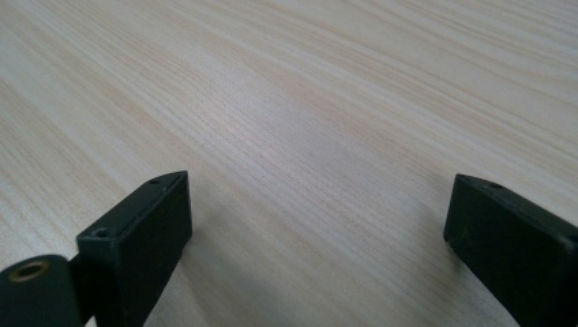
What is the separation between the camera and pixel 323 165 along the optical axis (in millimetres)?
115

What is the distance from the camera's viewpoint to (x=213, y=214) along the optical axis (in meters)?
0.106

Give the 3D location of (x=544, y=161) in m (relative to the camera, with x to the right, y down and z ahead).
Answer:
(0.102, -0.001, 0.116)

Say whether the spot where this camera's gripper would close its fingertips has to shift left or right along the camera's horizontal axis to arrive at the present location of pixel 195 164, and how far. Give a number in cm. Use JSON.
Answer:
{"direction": "left", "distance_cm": 4.5}

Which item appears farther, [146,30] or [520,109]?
[146,30]

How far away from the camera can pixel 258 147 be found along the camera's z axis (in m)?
0.119

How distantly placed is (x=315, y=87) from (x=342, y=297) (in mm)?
86

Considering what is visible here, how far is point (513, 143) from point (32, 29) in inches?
9.17

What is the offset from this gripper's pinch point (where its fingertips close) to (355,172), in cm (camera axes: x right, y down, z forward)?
(1.7, -0.5, 0.2)

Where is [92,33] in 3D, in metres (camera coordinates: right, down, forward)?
(-0.100, -0.067, 0.149)

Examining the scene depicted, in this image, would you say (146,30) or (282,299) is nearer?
(282,299)

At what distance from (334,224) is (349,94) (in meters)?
0.059

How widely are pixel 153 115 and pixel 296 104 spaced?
0.061 m

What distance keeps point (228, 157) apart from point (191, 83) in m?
0.043

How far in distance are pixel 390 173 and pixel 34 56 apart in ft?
0.568

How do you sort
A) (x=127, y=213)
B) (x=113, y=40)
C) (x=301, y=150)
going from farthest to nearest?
(x=113, y=40), (x=301, y=150), (x=127, y=213)

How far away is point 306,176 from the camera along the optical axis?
11.3cm

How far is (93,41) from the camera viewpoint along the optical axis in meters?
0.146

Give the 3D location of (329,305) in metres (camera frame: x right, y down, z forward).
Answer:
(0.013, 0.045, 0.093)

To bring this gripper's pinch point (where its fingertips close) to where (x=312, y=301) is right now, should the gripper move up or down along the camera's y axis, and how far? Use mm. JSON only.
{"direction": "down", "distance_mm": 35}

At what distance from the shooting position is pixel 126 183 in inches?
4.40

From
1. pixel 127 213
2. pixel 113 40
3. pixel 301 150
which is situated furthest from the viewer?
pixel 113 40

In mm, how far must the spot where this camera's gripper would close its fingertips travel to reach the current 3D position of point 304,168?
8

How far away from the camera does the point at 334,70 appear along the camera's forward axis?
13.8 cm

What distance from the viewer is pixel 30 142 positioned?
120 millimetres

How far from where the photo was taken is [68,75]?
136 millimetres

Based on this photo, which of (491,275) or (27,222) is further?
(27,222)
